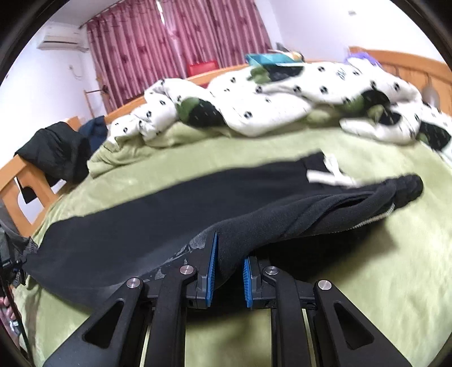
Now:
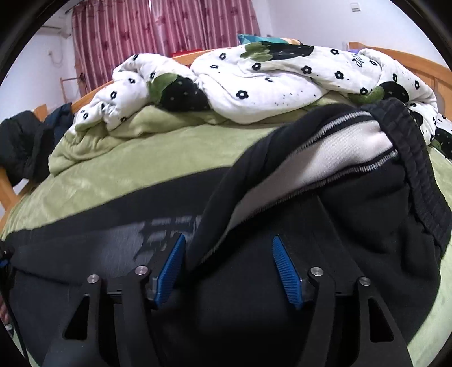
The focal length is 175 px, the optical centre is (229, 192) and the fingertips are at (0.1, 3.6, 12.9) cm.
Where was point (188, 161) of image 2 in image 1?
[212, 164]
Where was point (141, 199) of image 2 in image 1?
[185, 189]
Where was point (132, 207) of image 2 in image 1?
[181, 196]
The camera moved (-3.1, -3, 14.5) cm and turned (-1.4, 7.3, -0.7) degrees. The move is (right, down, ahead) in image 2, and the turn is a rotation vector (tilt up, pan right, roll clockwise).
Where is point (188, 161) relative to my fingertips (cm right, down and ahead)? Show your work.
Same point in image 1: (212, 164)
Lens distortion: small
Without the rotation = (212, 164) rotated by (1.4, -7.3, 0.7) degrees = (189, 159)
Shift in y = 159 − 161 = -2 px, too small to triangulate
Depth by eye ≈ 28.6 cm
Right of the camera ≈ -6.8 cm
Down from the camera ≈ -5.2 cm
From the fingertips = (right, down, depth) − fingertips = (-6.8, -5.2, 28.6) − (0.1, 3.6, 12.9) = (-6.9, -8.8, 15.7) cm
Would the fingertips close on that exact spot? no
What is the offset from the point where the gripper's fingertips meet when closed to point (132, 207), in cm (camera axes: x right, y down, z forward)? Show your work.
Same point in image 1: (181, 196)
Lens distortion: too large to triangulate
Depth by eye ≈ 18.8 cm
Right of the camera ≈ -11.7 cm
Down from the camera ≈ 1.9 cm
From the fingertips = (right, down, depth) − fingertips = (-11.7, 1.9, 18.8) − (0.1, 3.6, 12.9) = (-11.8, -1.7, 5.9) cm
Would the fingertips close on that exact spot? no
